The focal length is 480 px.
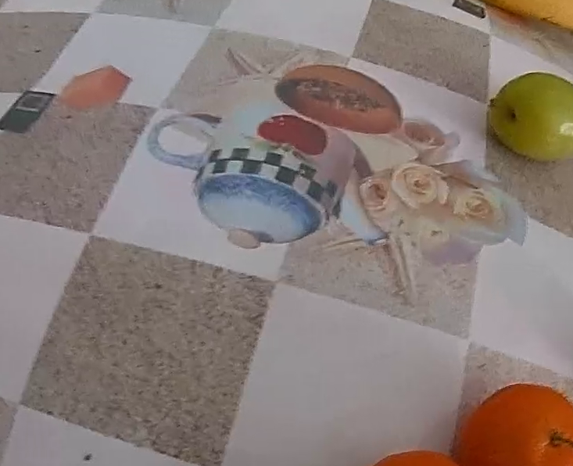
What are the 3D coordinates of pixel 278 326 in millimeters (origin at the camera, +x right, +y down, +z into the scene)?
(-2, 29, 145)

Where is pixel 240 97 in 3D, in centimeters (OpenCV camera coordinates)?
(-1.9, -5.7, 19.5)

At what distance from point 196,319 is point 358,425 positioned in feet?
0.193

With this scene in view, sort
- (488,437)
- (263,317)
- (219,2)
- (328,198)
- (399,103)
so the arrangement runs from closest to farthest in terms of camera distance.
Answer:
(488,437) → (263,317) → (328,198) → (399,103) → (219,2)

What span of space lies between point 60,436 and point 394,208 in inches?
5.32

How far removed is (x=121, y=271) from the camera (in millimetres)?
150

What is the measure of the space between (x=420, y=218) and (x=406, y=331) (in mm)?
45

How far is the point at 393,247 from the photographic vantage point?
0.538 feet

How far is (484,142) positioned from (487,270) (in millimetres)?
66

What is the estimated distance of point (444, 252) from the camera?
16.5 cm

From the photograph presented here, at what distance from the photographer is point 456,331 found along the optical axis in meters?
0.150

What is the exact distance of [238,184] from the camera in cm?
17.1

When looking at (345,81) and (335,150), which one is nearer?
(335,150)

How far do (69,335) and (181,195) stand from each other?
0.201ft

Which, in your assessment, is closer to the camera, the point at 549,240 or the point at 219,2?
the point at 549,240

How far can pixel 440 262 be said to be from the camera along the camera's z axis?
163 millimetres

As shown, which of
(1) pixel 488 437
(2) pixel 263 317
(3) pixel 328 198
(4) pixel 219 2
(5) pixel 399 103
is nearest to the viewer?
(1) pixel 488 437

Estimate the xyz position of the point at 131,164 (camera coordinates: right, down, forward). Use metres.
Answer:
(-0.057, -0.028, 0.173)

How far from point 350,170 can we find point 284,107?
40 mm

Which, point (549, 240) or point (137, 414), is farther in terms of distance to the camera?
point (549, 240)

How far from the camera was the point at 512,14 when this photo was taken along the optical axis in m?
0.267

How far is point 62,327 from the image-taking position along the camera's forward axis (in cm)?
13.9

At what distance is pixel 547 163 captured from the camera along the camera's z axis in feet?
0.648
